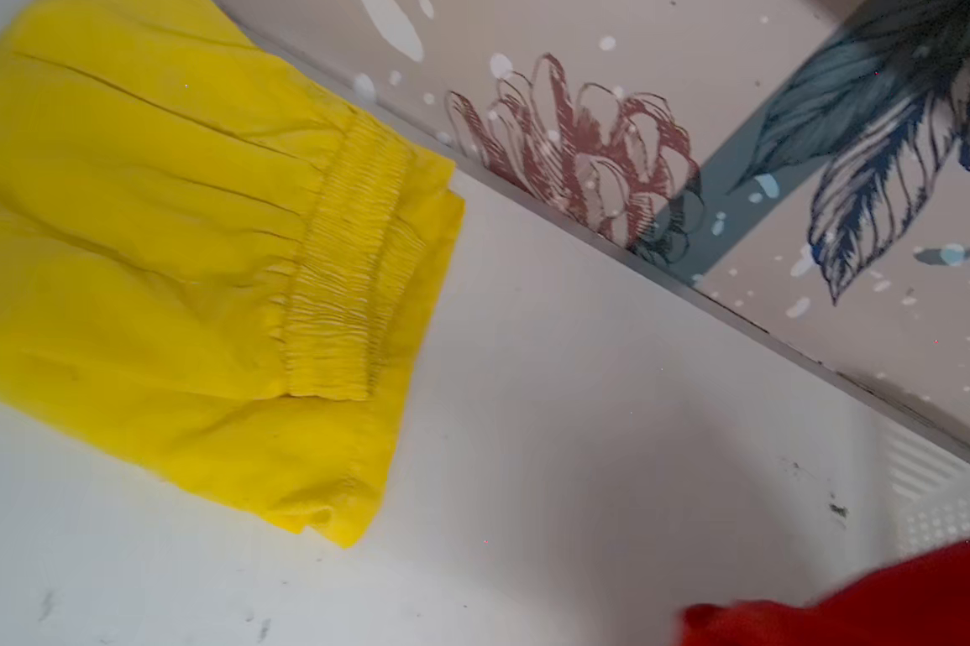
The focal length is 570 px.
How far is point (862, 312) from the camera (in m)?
0.604
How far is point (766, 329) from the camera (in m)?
0.642
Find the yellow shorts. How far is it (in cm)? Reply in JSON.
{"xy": [107, 266], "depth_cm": 28.7}
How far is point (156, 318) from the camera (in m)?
0.291
